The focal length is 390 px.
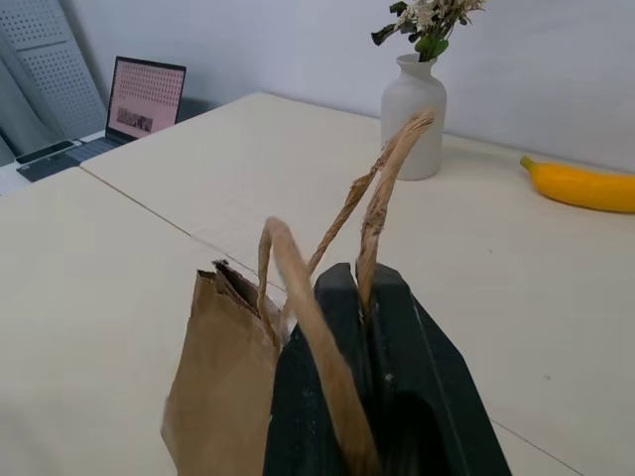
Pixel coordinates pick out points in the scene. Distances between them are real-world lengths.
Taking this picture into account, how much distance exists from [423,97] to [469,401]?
0.460 meters

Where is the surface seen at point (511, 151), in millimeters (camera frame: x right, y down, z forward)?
(289, -127, 561)

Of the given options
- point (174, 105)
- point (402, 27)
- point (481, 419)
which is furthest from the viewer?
point (174, 105)

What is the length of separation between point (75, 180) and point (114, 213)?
0.147m

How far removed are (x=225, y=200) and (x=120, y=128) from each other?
0.863m

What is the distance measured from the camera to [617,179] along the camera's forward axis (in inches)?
16.82

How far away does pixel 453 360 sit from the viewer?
0.213ft

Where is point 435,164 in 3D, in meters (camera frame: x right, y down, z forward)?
(0.162, -0.098, 0.511)

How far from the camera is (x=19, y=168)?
3.359ft

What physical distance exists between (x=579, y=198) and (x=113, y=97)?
1232 mm

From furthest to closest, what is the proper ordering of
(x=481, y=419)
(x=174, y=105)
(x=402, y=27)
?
(x=174, y=105) > (x=402, y=27) > (x=481, y=419)

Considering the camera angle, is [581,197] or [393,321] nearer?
[393,321]

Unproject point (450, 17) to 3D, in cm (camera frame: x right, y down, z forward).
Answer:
(14.3, -22.7, 39.6)

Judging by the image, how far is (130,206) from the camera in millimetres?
521

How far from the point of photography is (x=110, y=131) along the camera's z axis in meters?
1.213

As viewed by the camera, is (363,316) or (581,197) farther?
(581,197)

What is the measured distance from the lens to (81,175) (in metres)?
0.612

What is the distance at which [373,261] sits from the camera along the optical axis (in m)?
0.078

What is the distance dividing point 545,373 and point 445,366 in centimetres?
27.0

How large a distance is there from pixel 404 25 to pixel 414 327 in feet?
1.355

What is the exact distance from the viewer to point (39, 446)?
267 millimetres

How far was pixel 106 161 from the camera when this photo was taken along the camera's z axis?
0.648m
